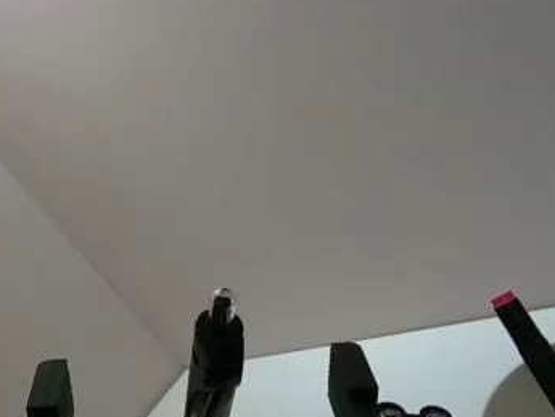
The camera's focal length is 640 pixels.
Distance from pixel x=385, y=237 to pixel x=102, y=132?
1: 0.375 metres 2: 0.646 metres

1: 0.375 metres

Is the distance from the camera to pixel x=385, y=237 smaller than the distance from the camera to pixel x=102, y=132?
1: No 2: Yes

2: Yes

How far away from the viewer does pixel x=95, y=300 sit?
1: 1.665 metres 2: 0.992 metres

2: 0.992 metres

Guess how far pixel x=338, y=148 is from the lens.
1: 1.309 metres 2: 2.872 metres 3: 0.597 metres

3: 0.597 metres

